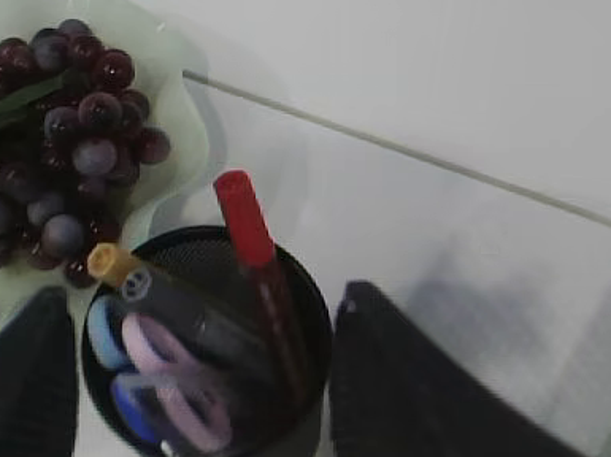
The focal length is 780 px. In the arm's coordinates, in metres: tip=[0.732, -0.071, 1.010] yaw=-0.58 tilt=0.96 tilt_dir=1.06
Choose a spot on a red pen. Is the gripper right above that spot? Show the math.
Red pen: at (242, 211)
Spot straight below the gripper: (235, 448)
Error right in the picture ~ 0.005 m
Error up in the picture ~ 0.067 m
Picture right, in the arm's axes = (cos(yaw), sin(yaw)) = (cos(-0.58), sin(-0.58)) = (0.836, -0.548)
Picture up, in the arm's axes = (-sin(yaw), cos(yaw)) = (0.548, 0.836)
Move = error right * picture right + error up * picture up = 0.005 * (0.836, -0.548) + 0.067 * (0.548, 0.836) = (0.041, 0.053) m
Goal = tip + move = (0.732, -0.071) + (0.041, 0.053) = (0.773, -0.018) m
Length of the move = sqrt(0.041**2 + 0.053**2) = 0.067 m
Lined up (within 0.02 m)? 0.067 >= 0.02, so no
